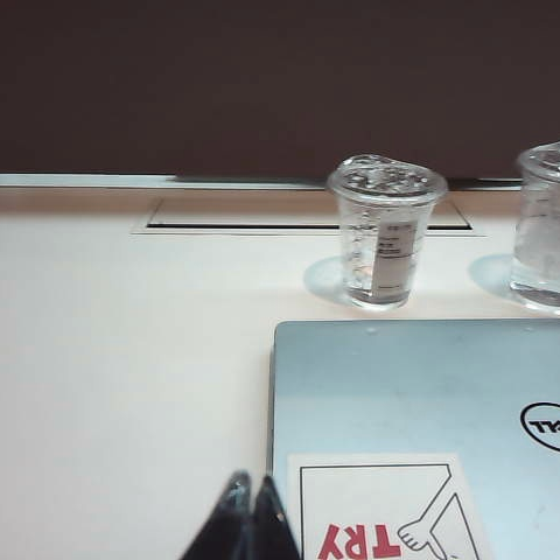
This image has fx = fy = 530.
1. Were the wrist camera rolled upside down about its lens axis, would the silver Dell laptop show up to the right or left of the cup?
left
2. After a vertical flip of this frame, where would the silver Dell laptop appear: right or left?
right
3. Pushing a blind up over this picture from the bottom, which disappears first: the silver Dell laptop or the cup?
the silver Dell laptop
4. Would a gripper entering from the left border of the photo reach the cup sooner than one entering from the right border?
no
